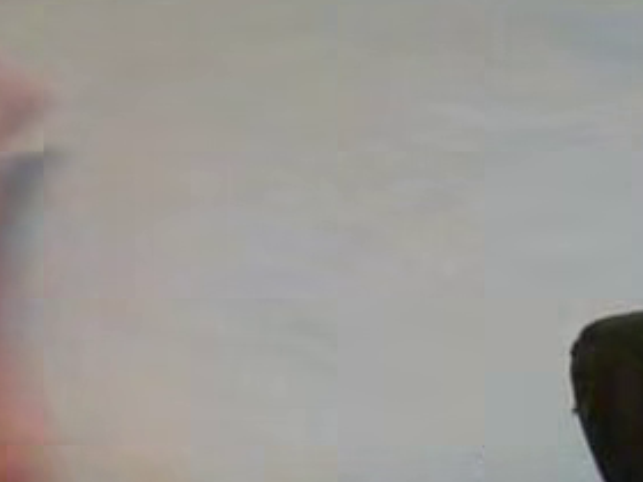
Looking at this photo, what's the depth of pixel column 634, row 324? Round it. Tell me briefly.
The depth of pixel column 634, row 324 is 11 centimetres.
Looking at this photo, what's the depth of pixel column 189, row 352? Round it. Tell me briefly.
The depth of pixel column 189, row 352 is 44 centimetres.
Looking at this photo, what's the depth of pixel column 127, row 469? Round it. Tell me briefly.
The depth of pixel column 127, row 469 is 38 centimetres.
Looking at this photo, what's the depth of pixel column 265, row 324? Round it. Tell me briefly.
The depth of pixel column 265, row 324 is 46 centimetres.
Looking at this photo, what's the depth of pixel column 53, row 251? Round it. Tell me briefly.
The depth of pixel column 53, row 251 is 55 centimetres.
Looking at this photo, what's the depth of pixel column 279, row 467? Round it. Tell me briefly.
The depth of pixel column 279, row 467 is 38 centimetres.
